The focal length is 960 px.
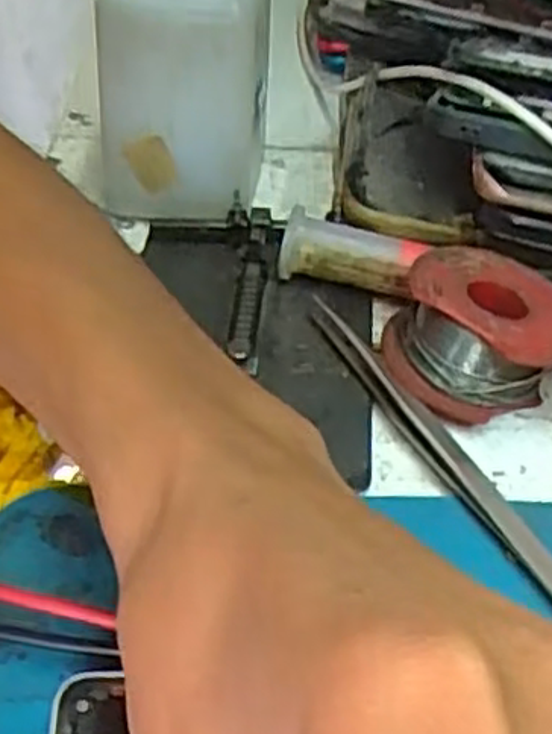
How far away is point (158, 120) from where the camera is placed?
35.0cm

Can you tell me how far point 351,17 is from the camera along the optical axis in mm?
434

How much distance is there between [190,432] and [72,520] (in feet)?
0.253

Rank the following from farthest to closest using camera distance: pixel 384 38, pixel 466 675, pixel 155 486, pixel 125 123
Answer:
pixel 384 38 > pixel 125 123 > pixel 155 486 > pixel 466 675

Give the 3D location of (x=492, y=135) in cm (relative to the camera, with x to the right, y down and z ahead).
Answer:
(7.0, -7.5, 31.4)

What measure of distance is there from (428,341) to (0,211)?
12.6cm

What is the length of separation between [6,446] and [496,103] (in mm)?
190

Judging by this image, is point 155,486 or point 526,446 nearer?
point 155,486

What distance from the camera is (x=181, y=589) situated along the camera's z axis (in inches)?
5.95

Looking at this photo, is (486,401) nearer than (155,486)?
No

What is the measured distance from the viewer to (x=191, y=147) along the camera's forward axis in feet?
1.186

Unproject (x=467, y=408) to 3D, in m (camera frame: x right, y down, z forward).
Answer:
(0.055, 0.012, 0.277)

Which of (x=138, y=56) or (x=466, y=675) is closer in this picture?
(x=466, y=675)

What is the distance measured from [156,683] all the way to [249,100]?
0.221 metres

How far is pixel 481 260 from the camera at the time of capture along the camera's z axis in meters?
0.291

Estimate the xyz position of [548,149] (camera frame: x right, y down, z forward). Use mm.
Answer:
(87, -69, 310)

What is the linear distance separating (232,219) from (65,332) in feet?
0.437

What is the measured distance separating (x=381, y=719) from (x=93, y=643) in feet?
0.375

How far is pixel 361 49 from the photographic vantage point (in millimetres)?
438

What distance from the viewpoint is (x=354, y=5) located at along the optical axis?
1.433 feet

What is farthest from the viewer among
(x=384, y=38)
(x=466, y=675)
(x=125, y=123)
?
(x=384, y=38)

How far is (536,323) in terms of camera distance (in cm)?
27.1

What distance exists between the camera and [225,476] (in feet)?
0.568
